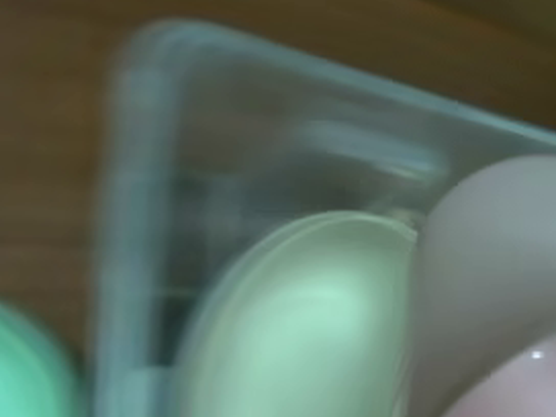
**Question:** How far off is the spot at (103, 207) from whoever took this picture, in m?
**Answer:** Roughly 0.389 meters

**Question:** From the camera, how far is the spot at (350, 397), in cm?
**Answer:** Roughly 39.0 centimeters

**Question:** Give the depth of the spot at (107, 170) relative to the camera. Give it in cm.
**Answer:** Roughly 39.7 centimeters

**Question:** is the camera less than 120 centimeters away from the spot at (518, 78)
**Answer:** Yes

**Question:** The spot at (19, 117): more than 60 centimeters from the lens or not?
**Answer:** No

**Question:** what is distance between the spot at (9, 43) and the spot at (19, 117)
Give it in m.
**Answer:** Roughly 0.043 meters

